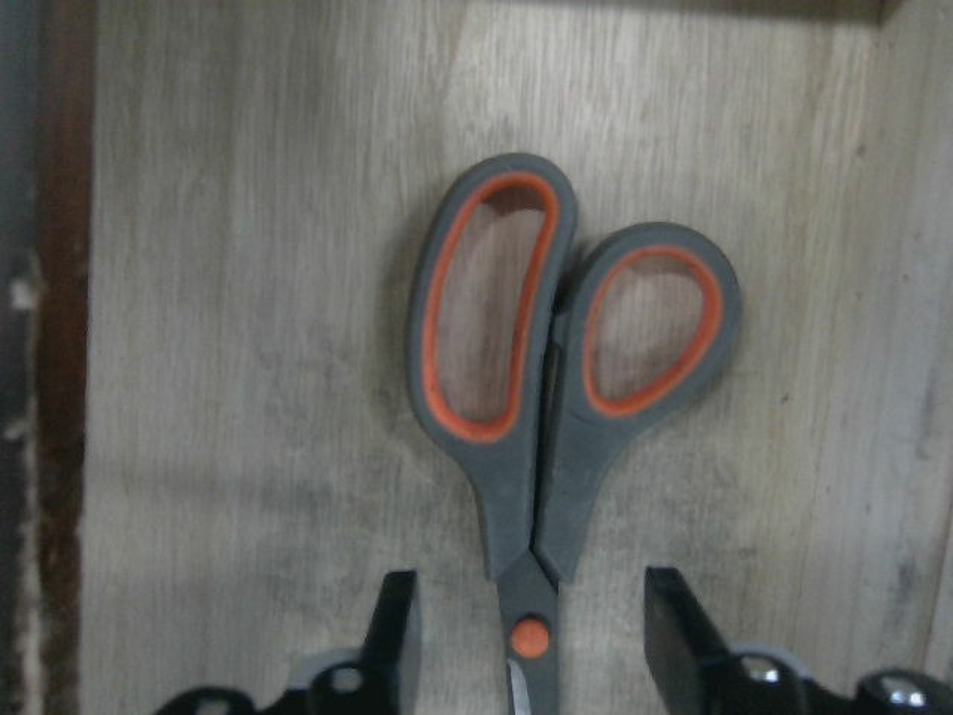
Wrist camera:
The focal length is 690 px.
the handle @ (495, 450) height off gripper centerline, wrist view (metres)	up 0.034
distance from fingertips to the scissors (metres)	0.030
tool tip to the handle @ (495, 450) along axis (metres)	0.013
